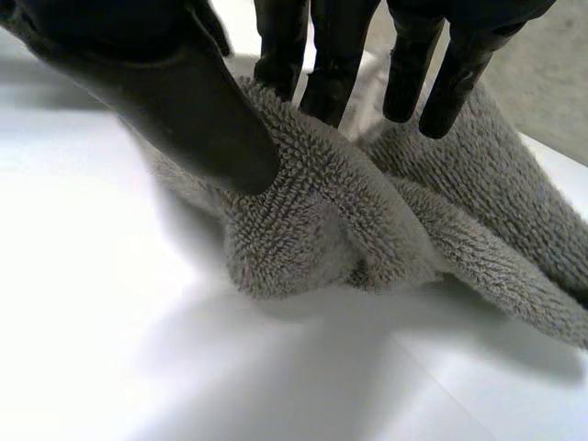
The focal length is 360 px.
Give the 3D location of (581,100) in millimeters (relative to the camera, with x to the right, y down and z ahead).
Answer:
(419, -169, 517)

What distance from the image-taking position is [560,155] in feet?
1.764

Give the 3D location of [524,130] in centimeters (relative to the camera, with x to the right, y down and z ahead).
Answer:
(37.6, -14.1, 57.7)

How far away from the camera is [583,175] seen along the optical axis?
500mm

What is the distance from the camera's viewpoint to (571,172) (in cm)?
50.0

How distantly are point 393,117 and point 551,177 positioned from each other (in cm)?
41.7

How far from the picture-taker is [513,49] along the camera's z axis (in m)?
0.561

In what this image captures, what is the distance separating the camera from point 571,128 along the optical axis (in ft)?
1.749

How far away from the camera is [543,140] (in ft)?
1.838

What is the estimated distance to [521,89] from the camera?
56.6 centimetres

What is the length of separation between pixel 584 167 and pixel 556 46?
0.182 m

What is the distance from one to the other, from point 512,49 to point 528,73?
1.83 inches

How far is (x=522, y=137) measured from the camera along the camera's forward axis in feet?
1.853

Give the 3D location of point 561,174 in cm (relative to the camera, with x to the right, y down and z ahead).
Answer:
(37.0, -5.9, 48.9)

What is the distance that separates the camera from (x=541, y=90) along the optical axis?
548mm
